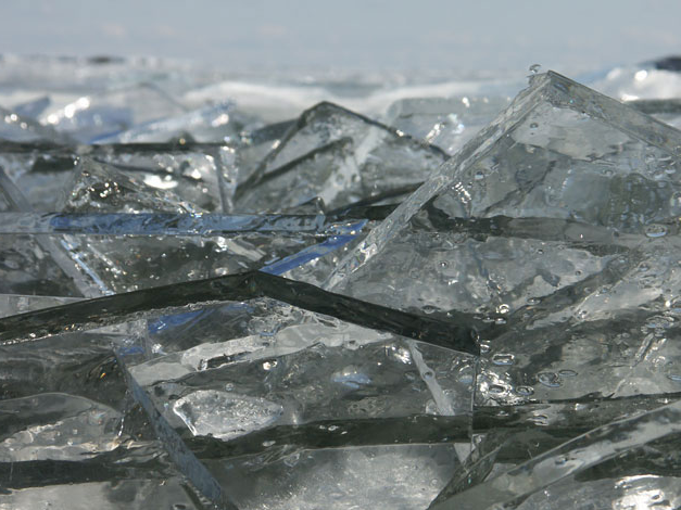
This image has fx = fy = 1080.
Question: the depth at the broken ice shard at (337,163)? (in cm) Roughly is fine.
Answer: 172 cm

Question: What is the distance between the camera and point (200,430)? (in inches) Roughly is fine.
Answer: 44 in

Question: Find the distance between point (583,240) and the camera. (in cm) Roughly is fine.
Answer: 115 cm

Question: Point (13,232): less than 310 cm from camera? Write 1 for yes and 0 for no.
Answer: 1

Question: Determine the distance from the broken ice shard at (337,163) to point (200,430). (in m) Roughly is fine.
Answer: 0.70 m

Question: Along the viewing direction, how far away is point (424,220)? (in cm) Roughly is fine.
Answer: 116 cm

